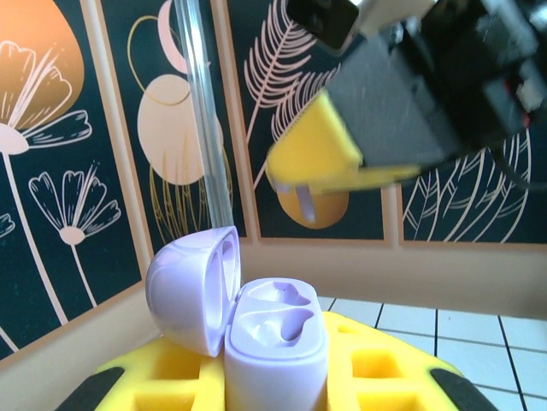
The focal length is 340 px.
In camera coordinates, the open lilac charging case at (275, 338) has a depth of 2.7 inches.
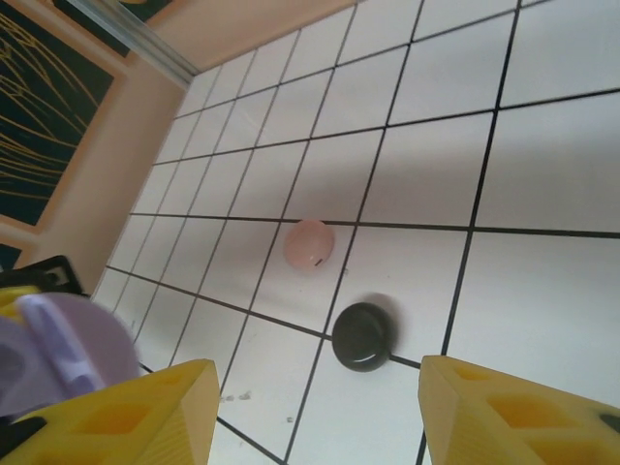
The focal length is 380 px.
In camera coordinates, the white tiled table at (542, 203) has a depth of 9.6 inches.
